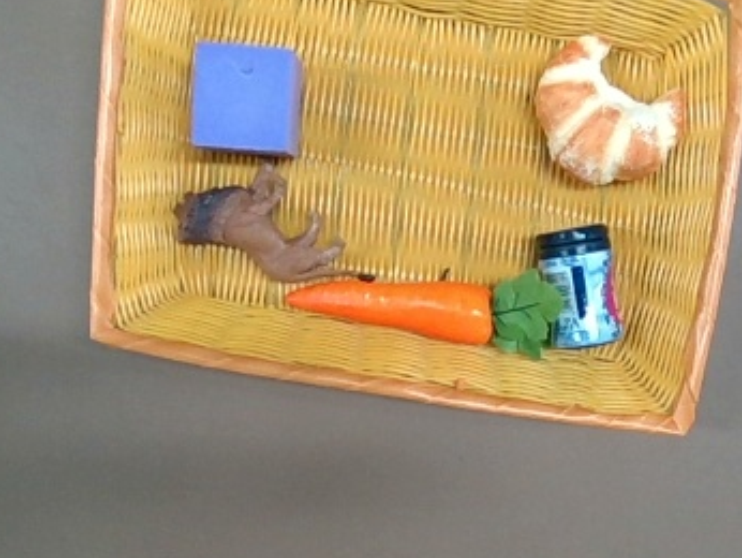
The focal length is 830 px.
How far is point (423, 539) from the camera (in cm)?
60.2
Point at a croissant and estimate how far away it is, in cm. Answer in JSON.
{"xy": [607, 138], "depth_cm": 52.6}
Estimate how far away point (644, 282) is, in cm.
58.2
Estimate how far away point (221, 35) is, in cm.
55.4
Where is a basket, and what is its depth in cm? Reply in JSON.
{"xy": [425, 26], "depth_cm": 56.2}
